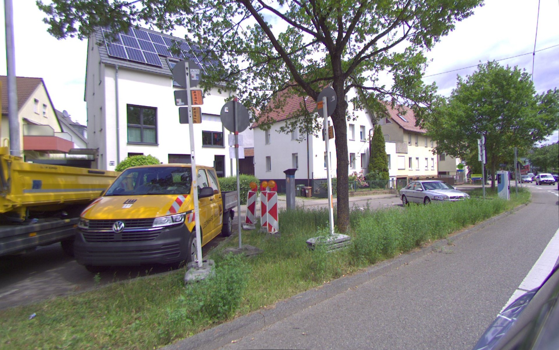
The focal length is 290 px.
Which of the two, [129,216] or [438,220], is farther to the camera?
[438,220]

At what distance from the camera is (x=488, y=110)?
72.0ft

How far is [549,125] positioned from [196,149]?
102 ft

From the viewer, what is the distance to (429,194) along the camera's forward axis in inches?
558

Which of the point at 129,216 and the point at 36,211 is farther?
the point at 36,211

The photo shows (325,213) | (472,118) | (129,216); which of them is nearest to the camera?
(129,216)

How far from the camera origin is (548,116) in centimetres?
2051

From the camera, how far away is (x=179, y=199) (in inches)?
198

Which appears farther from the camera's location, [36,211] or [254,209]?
[254,209]

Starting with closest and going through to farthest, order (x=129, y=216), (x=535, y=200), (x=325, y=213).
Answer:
1. (x=129, y=216)
2. (x=325, y=213)
3. (x=535, y=200)

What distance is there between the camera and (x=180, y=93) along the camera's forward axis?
14.3 ft

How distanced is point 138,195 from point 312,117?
27.2 ft

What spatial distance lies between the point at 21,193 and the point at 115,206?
4.41 feet

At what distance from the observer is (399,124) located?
123ft

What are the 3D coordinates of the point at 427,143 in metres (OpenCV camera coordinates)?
(21.44, -3.81, 40.90)

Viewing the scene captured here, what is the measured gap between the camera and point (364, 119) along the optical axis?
3148 cm

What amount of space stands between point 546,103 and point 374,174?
14042 millimetres

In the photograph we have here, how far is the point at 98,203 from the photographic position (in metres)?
4.84

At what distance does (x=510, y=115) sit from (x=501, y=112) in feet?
18.3

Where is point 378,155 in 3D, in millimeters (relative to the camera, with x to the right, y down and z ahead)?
(10772, -1685, 30357)

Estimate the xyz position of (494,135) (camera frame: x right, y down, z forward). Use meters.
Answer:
(16.15, -2.54, 21.37)

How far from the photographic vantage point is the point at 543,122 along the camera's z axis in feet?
68.5

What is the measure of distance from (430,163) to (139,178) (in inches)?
1696
